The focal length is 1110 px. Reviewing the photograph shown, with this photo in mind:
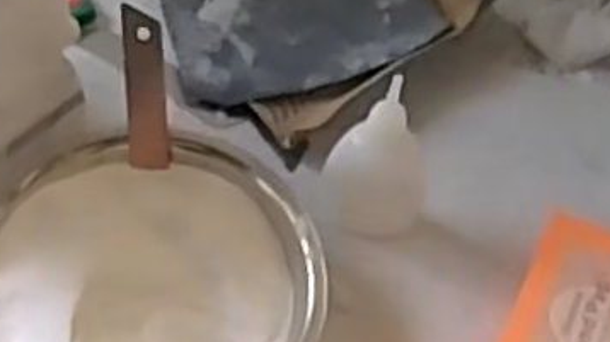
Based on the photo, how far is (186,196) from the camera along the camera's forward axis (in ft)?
1.60

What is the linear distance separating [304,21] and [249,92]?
0.06m

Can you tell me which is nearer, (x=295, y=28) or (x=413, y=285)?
(x=413, y=285)

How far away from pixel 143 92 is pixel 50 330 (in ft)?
0.38

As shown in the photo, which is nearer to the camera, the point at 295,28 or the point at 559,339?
the point at 559,339

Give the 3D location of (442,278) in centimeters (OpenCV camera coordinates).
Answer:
(6.2, 4.9, 51.0)

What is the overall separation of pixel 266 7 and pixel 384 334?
190 mm

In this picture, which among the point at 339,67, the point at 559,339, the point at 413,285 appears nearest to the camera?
the point at 559,339

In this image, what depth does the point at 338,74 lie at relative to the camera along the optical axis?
0.56m

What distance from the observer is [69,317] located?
43.7 cm

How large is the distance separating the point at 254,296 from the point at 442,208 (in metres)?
0.12

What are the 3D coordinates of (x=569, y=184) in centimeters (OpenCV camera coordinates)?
(12.5, 0.6, 53.7)

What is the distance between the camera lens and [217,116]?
555mm

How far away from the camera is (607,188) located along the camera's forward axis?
536 millimetres

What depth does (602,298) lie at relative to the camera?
467mm

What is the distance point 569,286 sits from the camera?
47.0 centimetres

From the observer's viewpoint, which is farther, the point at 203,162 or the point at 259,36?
the point at 259,36

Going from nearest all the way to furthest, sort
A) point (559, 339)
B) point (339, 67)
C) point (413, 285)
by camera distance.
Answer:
point (559, 339) < point (413, 285) < point (339, 67)

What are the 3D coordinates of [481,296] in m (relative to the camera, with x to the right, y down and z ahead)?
(0.079, 0.057, 0.505)

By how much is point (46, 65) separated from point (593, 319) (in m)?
0.25

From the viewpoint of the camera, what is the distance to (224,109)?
550 millimetres

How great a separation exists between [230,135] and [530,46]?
0.17 metres

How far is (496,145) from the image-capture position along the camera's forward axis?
54.4 centimetres
